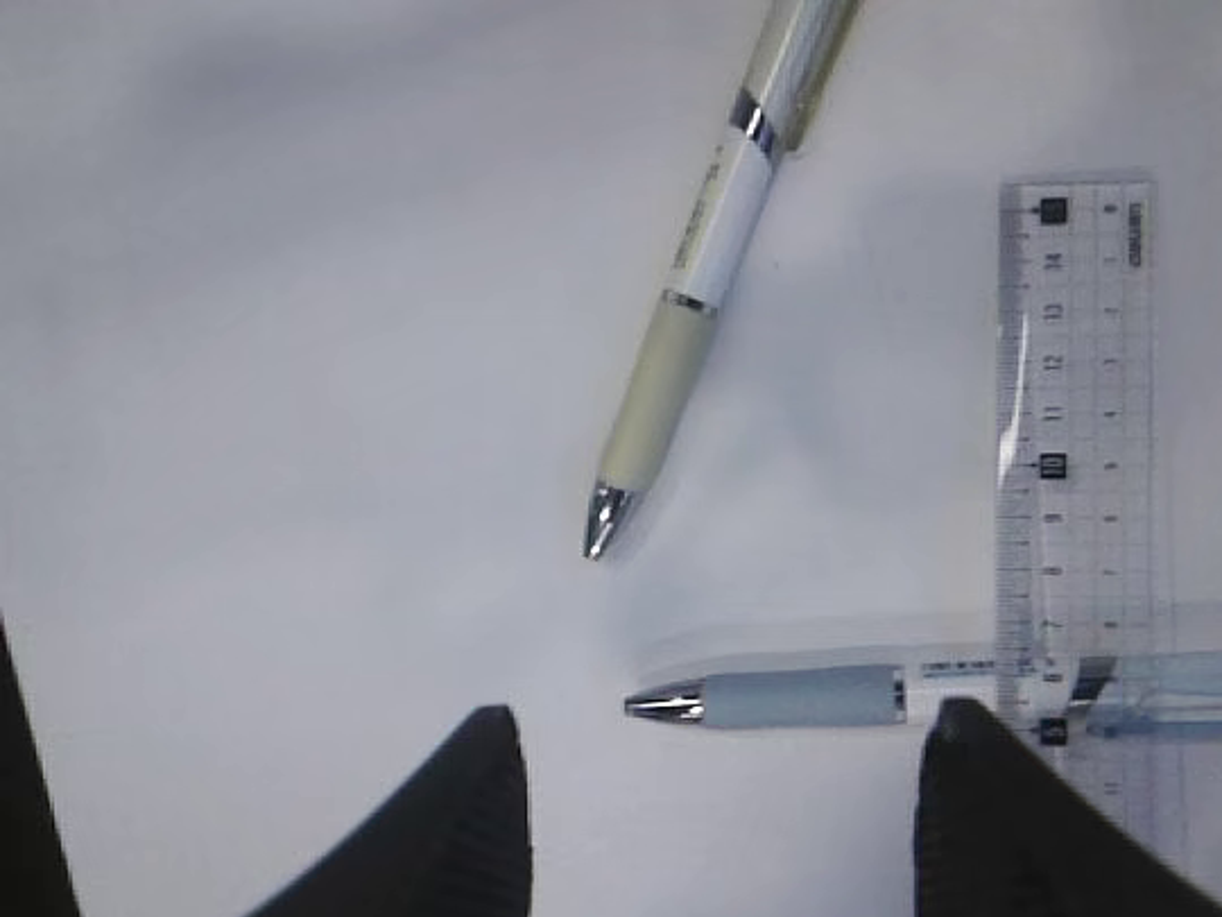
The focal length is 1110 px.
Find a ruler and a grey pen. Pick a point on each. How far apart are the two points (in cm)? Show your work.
Ruler: pixel (1073, 367), depth ≈ 21.8 cm
Grey pen: pixel (777, 69), depth ≈ 21.4 cm
Difference across the image ≈ 8.1 cm
Depth difference = 21.8 - 21.4 = 0.4 cm
Distance = √(difference across the image² + depth difference²) = √(8.1² + 0.4²) = 8.1 cm
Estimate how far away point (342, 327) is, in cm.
23.7
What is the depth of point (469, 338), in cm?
23.4
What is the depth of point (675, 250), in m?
0.23
